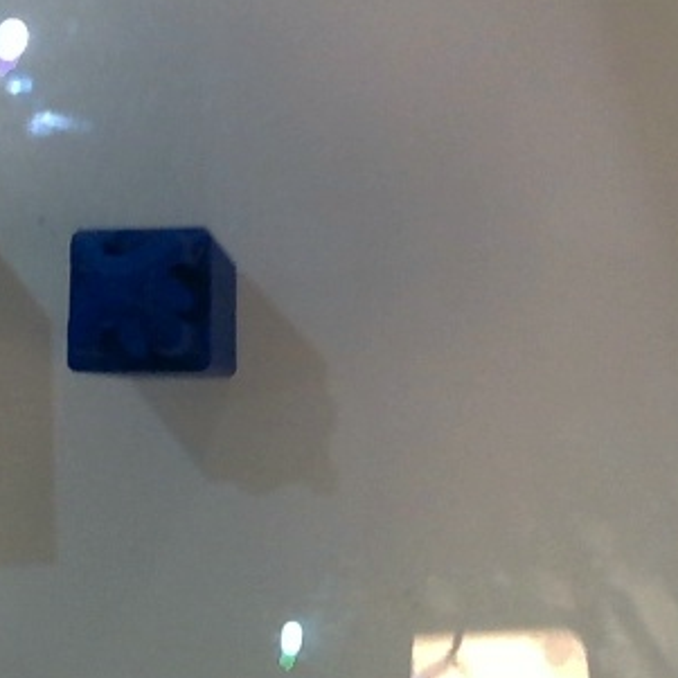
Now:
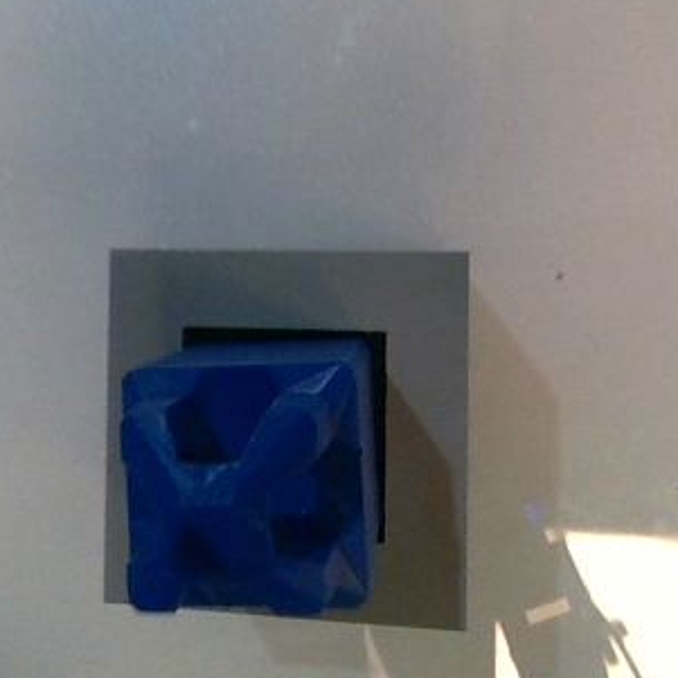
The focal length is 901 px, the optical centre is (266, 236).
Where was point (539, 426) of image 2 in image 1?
[22, 348]
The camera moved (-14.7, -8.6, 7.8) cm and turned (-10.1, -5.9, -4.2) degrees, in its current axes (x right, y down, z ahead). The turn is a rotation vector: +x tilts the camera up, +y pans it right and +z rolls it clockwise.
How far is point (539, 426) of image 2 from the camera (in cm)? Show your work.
In image 1: (22, 348)
Lens distortion: small
With the camera's turn undone = (22, 348) rotated by (10.1, 5.9, 4.2) degrees = (119, 174)
Disparity in x = 119 - 539 = -420 px
Pixels from centre = 119 - 266 = -147 px
Depth = (focal length · move right - pixels from centre · move ahead) / disparity = (901 · (-14.7) - (-147) · 7.8) / (-420) = (-13244.7 - (-1146.6)) / (-420) = -12098.1 / (-420) = 28.8 cm
